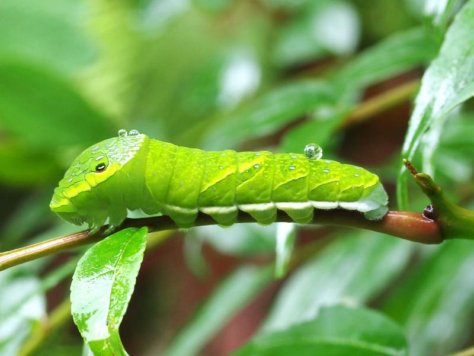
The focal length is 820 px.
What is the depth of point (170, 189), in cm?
9.7
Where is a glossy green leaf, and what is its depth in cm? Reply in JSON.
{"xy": [339, 277], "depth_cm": 15.1}
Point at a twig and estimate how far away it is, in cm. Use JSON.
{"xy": [381, 103], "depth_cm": 14.5}
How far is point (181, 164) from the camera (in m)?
0.098
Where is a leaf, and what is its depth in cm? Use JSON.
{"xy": [360, 79], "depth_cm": 12.7}
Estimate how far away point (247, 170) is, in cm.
9.8
